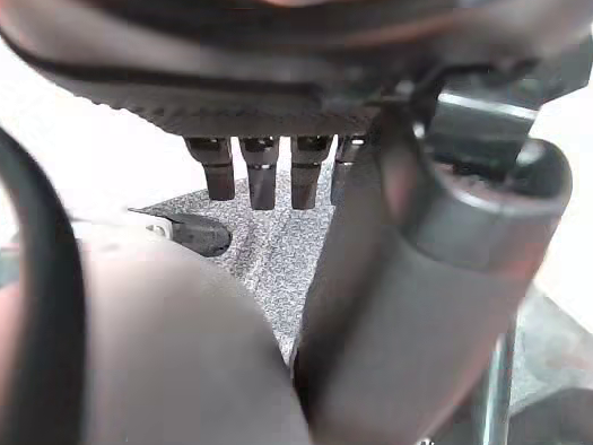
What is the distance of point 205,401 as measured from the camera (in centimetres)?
6.3

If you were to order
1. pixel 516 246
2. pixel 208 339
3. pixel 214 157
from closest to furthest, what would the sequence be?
1. pixel 516 246
2. pixel 208 339
3. pixel 214 157

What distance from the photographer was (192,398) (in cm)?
6.3

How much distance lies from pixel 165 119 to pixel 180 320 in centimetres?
4.5

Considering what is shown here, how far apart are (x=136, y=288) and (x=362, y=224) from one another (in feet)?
0.165

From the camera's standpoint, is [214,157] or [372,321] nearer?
[372,321]

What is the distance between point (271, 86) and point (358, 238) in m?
0.031

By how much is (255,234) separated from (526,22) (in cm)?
49.3

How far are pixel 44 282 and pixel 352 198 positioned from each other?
0.209 ft

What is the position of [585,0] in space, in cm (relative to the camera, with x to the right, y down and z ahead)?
(4.1, -3.1, 4.8)

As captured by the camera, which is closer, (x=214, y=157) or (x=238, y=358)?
(x=238, y=358)

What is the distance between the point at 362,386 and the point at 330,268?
1.00 inches

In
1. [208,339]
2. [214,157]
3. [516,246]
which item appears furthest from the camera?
[214,157]

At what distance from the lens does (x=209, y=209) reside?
0.534m

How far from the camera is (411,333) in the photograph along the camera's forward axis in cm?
6.2

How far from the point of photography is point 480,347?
6.4 centimetres

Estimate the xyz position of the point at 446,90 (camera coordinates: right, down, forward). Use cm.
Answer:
(2.2, -2.0, 5.2)

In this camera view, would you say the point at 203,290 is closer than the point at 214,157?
Yes

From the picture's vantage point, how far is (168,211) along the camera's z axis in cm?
52.9

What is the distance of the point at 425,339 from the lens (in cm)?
6.3

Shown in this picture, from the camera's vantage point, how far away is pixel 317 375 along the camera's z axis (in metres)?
0.078

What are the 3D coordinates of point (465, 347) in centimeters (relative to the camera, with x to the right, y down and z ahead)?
(3.1, 2.3, 6.4)

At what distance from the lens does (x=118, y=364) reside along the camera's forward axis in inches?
2.33
